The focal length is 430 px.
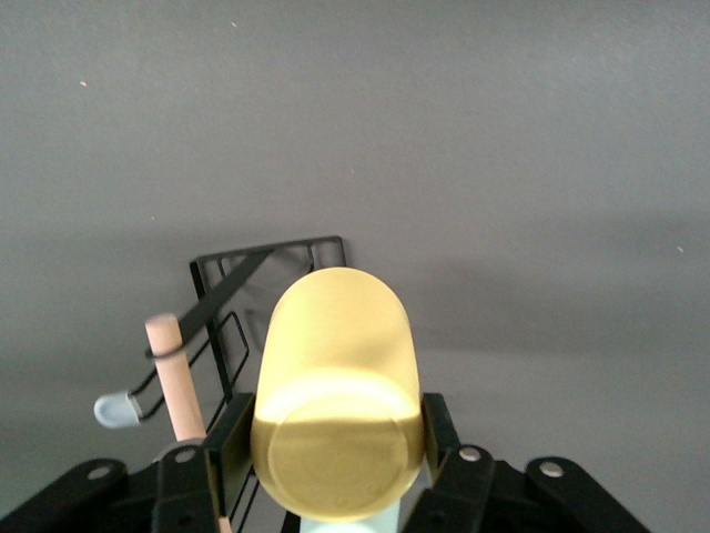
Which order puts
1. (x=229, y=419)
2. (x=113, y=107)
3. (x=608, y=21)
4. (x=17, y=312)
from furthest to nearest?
(x=17, y=312)
(x=113, y=107)
(x=608, y=21)
(x=229, y=419)

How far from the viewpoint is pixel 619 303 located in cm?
36.2

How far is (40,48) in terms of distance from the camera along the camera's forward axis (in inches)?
12.94

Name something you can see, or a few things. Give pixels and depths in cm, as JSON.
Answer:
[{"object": "yellow cup", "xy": [336, 393], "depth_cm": 12.6}]

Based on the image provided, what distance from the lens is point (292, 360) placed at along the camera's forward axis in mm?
138

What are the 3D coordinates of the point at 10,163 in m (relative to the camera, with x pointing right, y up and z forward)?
(-0.292, 0.088, 0.357)

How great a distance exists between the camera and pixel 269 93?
1.078ft

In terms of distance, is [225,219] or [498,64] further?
[225,219]

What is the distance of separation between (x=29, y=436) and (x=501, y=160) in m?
0.54

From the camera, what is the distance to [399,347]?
14.9cm

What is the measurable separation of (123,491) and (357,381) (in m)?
0.07

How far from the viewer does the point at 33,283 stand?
390 mm

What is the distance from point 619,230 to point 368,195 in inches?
8.03

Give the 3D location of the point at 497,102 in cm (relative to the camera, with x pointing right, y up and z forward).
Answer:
(10.5, 12.4, 32.0)

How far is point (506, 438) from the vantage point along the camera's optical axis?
0.41 metres

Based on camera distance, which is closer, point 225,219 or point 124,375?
point 225,219

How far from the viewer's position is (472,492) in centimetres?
9.6

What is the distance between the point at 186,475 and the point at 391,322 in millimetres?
83
